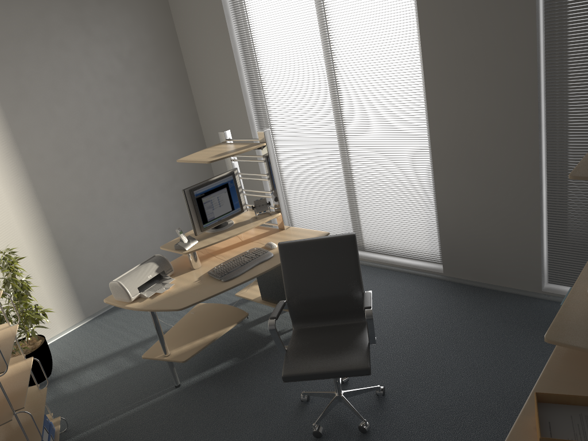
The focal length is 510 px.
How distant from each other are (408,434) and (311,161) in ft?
9.13

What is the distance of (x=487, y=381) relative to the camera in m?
3.19

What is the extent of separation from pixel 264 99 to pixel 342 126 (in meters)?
1.05

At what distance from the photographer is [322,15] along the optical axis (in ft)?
14.0

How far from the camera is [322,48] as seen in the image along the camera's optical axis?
14.7 ft

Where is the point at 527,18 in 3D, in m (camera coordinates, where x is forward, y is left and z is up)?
(3.21, -1.47, 1.27)

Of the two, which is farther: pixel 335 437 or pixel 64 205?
pixel 64 205

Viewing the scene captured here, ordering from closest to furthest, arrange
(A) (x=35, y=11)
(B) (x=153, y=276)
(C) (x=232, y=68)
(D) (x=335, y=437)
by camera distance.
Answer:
1. (D) (x=335, y=437)
2. (B) (x=153, y=276)
3. (A) (x=35, y=11)
4. (C) (x=232, y=68)

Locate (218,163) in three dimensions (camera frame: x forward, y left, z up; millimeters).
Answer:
(5834, 865, 655)

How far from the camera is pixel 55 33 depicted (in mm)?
4495

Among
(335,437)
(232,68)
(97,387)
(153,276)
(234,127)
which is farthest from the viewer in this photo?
(234,127)

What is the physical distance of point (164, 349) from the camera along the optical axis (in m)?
3.61

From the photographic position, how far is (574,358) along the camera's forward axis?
7.20 feet

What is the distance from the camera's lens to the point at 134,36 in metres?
5.05

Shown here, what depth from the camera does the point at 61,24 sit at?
453 centimetres

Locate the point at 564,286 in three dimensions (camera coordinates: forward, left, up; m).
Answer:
(3.87, -2.06, -0.50)

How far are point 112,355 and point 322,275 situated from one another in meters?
2.24

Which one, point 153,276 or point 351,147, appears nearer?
point 153,276

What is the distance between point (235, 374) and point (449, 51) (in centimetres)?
279

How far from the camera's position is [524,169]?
360 cm

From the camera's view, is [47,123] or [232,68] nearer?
[47,123]

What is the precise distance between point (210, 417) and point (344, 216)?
235 cm

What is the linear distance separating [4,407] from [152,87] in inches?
135
